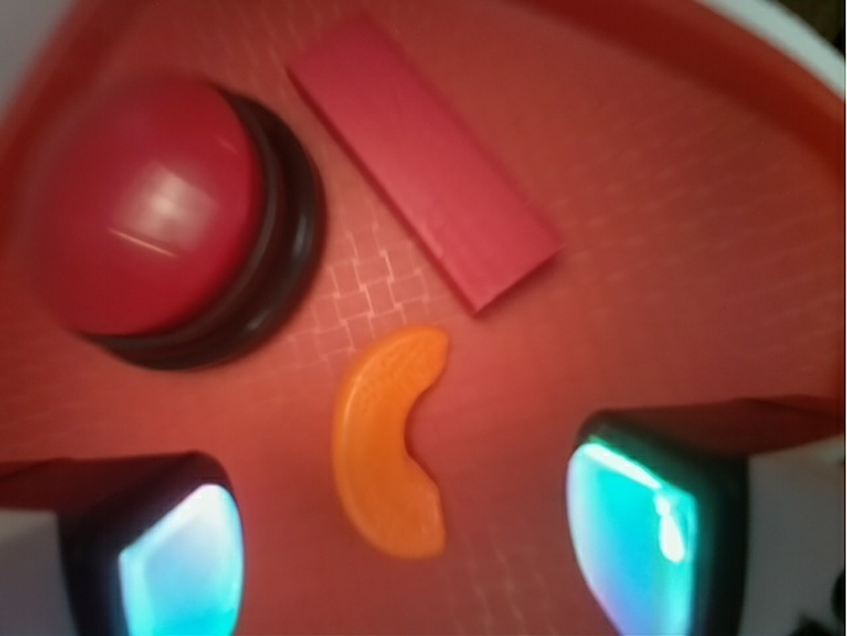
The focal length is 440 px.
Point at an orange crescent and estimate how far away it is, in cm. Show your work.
Location: (385, 443)
Opposite edges: (387, 552), (391, 333)
Size in the image = √((391 − 387)² + (552 − 333)²) = 219 px
Actual size ≈ 5.8 cm
Depth = focal length × actual size / size in the image = 440 × 5.8 / 219 = 11.7 cm
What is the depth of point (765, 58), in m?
0.113
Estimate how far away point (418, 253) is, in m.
0.128
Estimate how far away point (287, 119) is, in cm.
13.8
